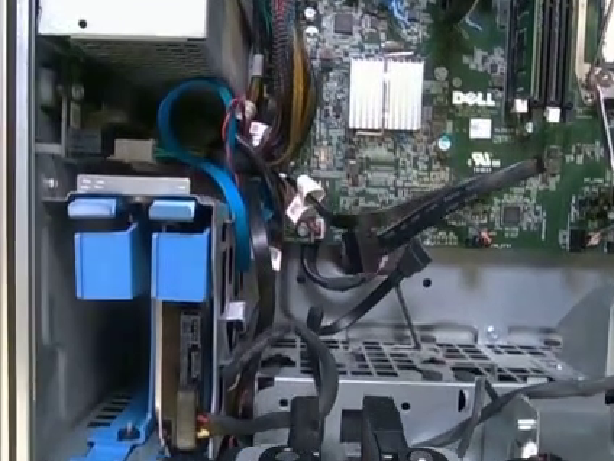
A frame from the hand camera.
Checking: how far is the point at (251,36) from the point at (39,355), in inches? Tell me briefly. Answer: A string stretched from the point at (251,36) to the point at (39,355) would measure 8.6 in.
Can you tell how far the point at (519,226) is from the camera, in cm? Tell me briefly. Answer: Along the camera's viewing axis, the point at (519,226) is 36.0 cm out.
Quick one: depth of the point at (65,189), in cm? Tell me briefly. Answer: The range from the camera to the point at (65,189) is 23.7 cm.
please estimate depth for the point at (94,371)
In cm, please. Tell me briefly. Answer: The distance between the lens and the point at (94,371) is 28.8 cm.
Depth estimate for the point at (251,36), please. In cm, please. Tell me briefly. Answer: The point at (251,36) sits 34.6 cm from the camera.
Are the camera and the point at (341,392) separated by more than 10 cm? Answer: Yes.
